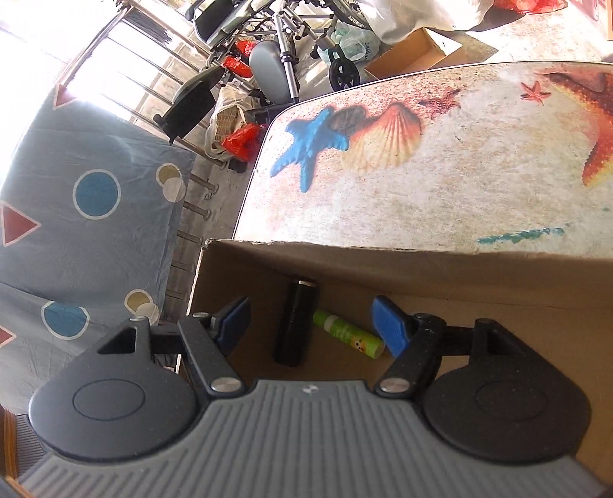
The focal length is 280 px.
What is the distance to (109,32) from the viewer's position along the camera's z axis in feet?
2.985

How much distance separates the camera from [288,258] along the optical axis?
0.186 m

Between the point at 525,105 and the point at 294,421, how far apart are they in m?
0.293

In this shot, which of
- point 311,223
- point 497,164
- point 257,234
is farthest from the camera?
point 257,234

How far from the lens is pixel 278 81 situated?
0.806 metres

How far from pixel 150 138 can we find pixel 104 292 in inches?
28.43

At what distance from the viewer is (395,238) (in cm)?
24.1

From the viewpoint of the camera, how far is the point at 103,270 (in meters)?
0.972

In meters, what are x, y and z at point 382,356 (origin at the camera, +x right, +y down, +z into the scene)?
(0.058, 0.098, 0.209)

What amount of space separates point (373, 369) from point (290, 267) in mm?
107

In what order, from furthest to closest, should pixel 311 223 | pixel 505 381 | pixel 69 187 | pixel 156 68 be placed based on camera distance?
pixel 156 68 > pixel 69 187 > pixel 311 223 > pixel 505 381

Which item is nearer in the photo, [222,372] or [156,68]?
[222,372]

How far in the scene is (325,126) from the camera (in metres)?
0.345

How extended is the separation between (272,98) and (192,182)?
2.420ft

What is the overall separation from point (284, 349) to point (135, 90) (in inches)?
57.73

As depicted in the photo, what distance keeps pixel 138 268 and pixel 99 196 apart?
14.31 inches

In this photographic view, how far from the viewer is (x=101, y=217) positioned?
974 millimetres

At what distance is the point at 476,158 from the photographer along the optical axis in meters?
0.213

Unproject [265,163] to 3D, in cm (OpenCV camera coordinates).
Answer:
(-6.3, -9.7, 39.2)

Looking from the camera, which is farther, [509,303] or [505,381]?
[509,303]

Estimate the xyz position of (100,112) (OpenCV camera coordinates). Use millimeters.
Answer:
(-927, -536, 938)

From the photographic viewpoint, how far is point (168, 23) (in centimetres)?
116.1

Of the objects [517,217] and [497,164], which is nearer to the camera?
[517,217]
